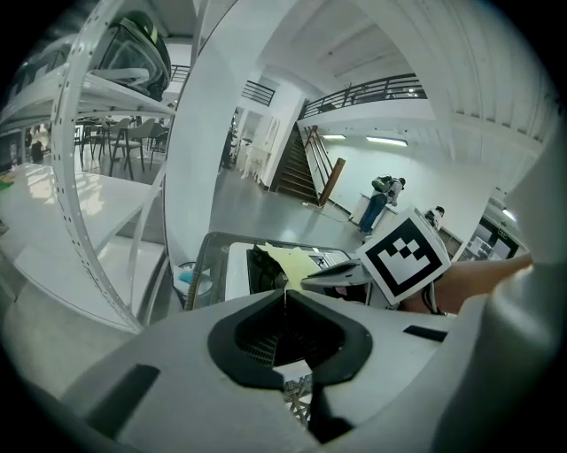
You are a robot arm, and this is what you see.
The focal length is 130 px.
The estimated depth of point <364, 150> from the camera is 132.1 inches.
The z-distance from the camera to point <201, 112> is 15.7 inches.
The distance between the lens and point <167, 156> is 16.8 inches.
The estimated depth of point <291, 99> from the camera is 90.4 inches.
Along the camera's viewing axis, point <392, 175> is 108.1 inches out.
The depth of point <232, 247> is 11.1 inches.
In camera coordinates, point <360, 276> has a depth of 5.1 inches.
